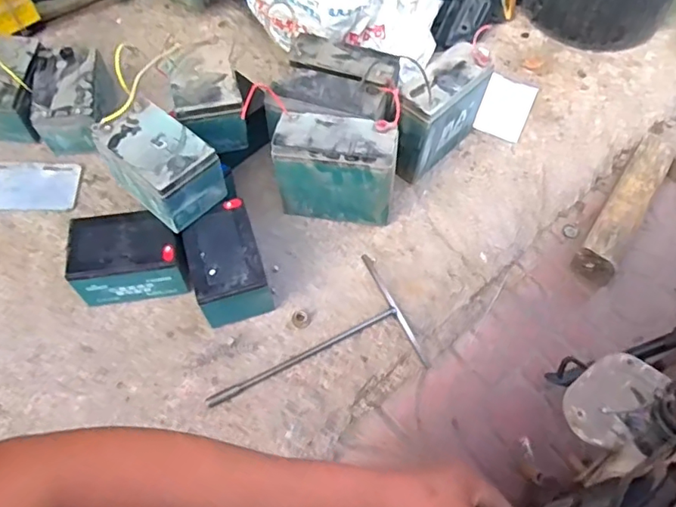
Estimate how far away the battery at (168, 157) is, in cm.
77.0
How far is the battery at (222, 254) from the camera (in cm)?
81.0
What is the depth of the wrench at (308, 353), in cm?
78.6
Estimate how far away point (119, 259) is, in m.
0.76
